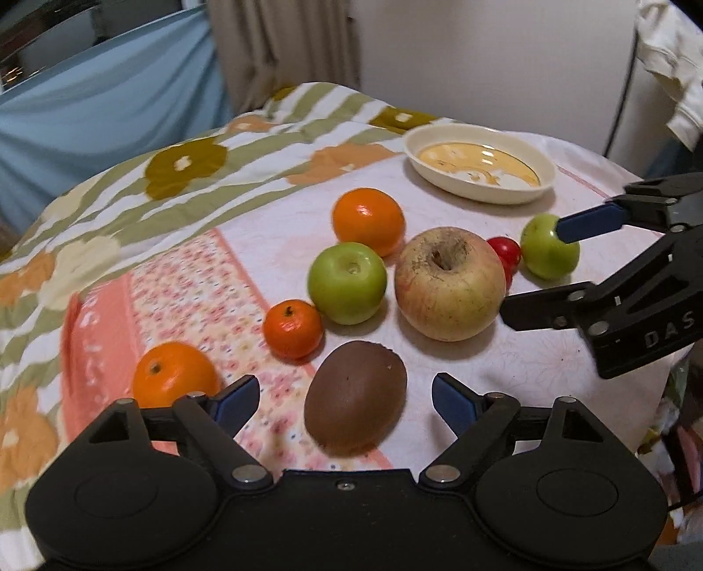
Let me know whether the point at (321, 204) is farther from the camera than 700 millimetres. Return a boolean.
False
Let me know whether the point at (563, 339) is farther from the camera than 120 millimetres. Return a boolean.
True
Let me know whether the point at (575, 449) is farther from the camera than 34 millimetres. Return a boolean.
True
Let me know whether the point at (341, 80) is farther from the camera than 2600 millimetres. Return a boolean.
False
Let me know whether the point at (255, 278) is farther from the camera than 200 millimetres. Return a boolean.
True
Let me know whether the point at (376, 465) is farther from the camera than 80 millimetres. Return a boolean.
True
